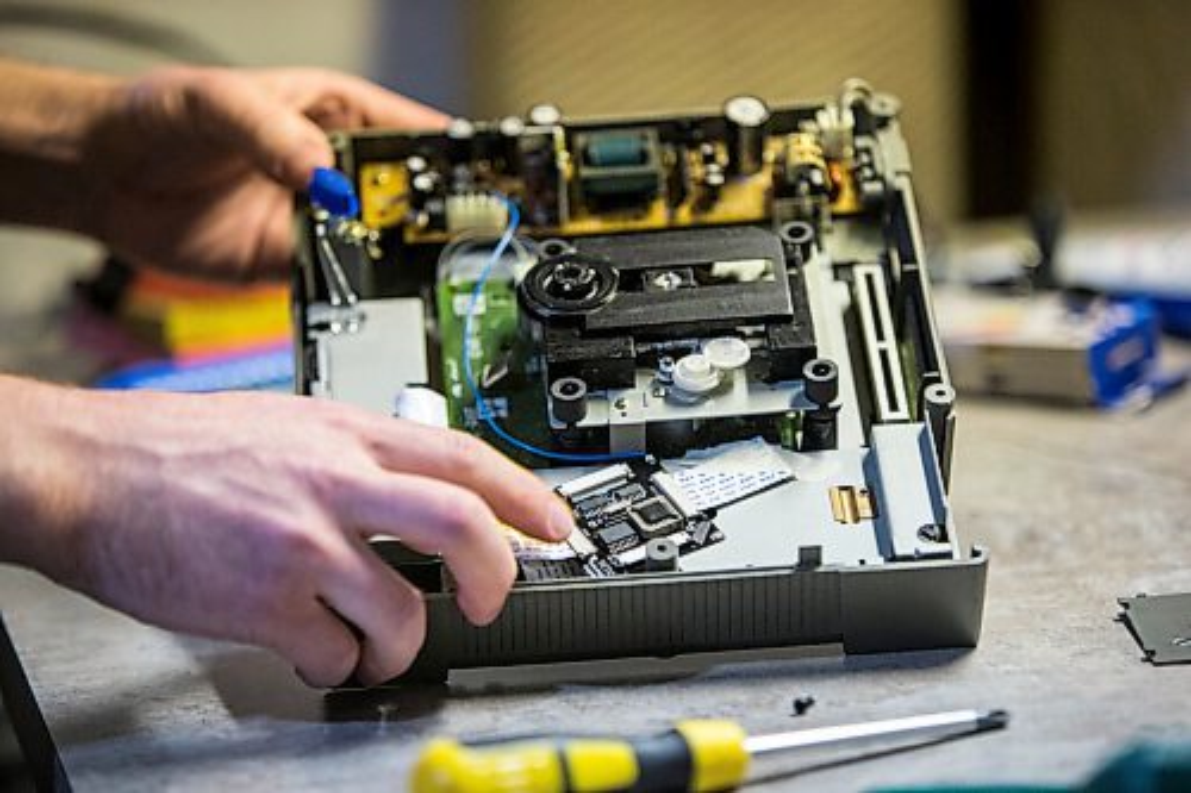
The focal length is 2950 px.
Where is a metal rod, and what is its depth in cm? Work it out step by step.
Pixel: (880, 729)
Edges: (744, 746), (1008, 717)
Span in pixels = sqrt((1008 - 744)^2 + (746 - 717)^2) = 266 px
Real span ≈ 9.4 cm
Depth = focal length * real span / span in pixels = 2950 * 9.4 / 266 = 104.2 cm
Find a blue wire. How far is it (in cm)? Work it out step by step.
Pixel: (468, 358)
Edges: (499, 196), (541, 456)
Span in pixels = sqrt((541 - 499)^2 + (456 - 196)^2) = 263 px
Real span ≈ 10.3 cm
Depth = focal length * real span / span in pixels = 2950 * 10.3 / 263 = 115.5 cm
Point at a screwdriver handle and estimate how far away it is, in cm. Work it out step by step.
Pixel: (591, 763)
Edges: (413, 772), (746, 756)
Span in pixels = sqrt((746 - 413)^2 + (772 - 756)^2) = 333 px
Real span ≈ 11.3 cm
Depth = focal length * real span / span in pixels = 2950 * 11.3 / 333 = 100.1 cm
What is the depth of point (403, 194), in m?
1.25
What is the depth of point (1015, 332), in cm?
136.1
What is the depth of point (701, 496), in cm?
110.9
